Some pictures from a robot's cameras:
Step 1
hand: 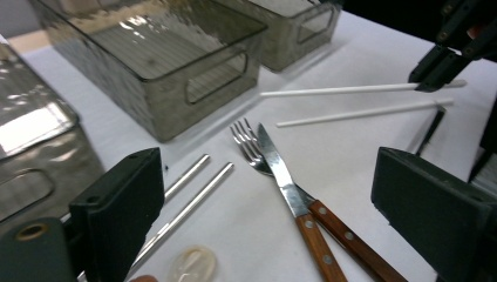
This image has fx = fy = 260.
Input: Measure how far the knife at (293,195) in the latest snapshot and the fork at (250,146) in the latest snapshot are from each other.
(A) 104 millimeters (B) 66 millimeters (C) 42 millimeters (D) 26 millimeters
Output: B
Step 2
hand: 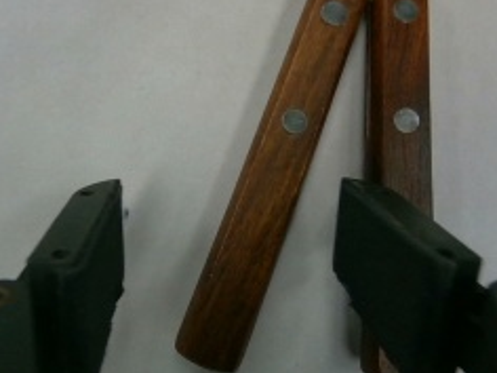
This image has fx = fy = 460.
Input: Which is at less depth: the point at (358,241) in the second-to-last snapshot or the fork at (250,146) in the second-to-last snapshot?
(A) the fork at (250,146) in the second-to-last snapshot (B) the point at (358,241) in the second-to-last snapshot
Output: B
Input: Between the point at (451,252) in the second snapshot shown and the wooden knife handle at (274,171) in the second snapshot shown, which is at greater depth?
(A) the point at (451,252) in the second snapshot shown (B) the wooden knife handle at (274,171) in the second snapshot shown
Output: B
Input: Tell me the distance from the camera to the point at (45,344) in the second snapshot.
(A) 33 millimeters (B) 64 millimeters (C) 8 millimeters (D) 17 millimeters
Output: B
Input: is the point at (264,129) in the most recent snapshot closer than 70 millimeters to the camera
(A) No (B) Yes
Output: A
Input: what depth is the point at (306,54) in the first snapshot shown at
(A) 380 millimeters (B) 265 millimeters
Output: A
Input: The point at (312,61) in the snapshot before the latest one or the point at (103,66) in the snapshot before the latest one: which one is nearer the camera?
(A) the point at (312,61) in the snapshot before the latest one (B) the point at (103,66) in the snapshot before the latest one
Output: B
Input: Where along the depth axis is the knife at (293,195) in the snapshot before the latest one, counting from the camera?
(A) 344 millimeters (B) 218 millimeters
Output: B
